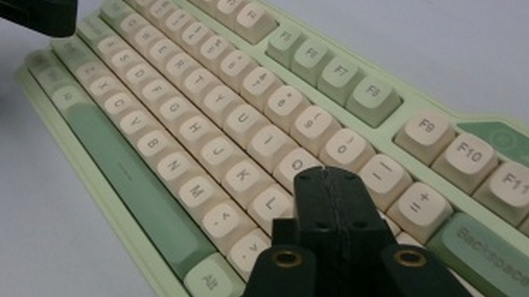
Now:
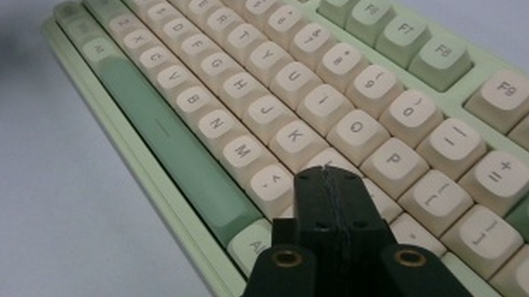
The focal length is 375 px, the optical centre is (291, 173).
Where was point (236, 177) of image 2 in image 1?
[192, 215]
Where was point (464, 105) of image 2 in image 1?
[394, 140]
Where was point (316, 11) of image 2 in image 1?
[265, 53]
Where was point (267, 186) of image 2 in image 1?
[217, 223]
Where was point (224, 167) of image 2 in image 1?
[182, 206]
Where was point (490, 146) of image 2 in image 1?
[415, 178]
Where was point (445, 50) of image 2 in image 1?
[375, 90]
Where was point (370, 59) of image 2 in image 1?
[312, 99]
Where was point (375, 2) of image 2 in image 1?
[314, 46]
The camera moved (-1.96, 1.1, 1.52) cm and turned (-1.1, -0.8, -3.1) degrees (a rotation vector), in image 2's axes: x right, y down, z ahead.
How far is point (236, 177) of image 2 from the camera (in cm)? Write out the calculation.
In image 1: (192, 215)
Lens distortion: small
Corrected for the turn = (192, 215) rotated by (1.1, 0.8, 3.1) degrees = (196, 202)
Disparity in x = 196 - 236 = -40 px
Pixels from centre = 196 - 291 = -95 px
Depth = (focal length * move right - pixels from centre * move ahead) / disparity = (375 * (-1.96) - (-95) * 1.52) / (-40) = (-735 - (-144.4)) / (-40) = -590.6 / (-40) = 14.8 cm
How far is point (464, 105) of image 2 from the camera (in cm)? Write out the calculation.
In image 1: (394, 140)
Lens distortion: small
Corrected for the turn = (394, 140) rotated by (1.1, 0.8, 3.1) degrees = (402, 138)
Disparity in x = 402 - 464 = -62 px
Pixels from centre = 402 - 291 = 111 px
Depth = (focal length * move right - pixels from centre * move ahead) / disparity = (375 * (-1.96) - 111 * 1.52) / (-62) = (-735 - 168.72) / (-62) = -903.72 / (-62) = 14.6 cm
